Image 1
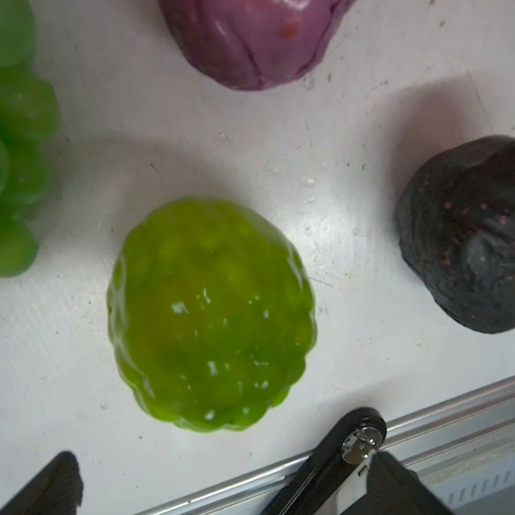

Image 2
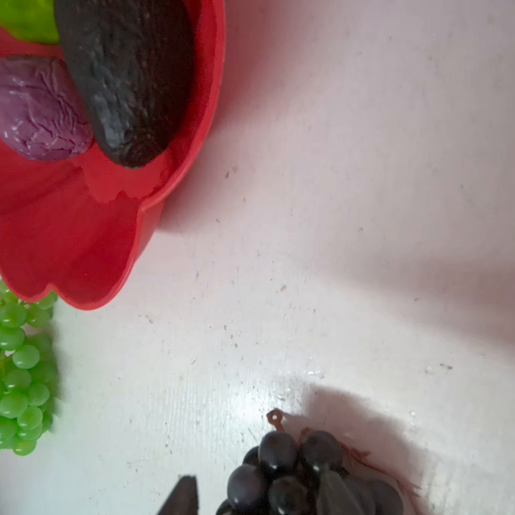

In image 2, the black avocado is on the left.
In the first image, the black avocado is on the right.
